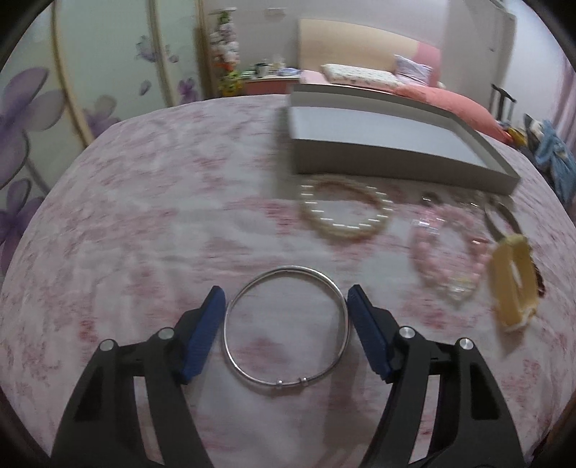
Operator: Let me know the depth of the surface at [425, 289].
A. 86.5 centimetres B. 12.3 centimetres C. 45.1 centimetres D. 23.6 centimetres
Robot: B.
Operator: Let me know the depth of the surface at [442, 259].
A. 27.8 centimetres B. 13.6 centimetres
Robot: B.
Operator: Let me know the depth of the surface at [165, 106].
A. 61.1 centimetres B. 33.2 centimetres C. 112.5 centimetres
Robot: C.
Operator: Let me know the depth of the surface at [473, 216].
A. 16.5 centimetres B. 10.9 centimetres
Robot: A.
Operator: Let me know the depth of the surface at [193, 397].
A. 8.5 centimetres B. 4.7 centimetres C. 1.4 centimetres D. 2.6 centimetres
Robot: A.
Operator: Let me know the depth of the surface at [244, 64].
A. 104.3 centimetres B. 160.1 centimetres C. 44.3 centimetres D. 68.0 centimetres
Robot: B.
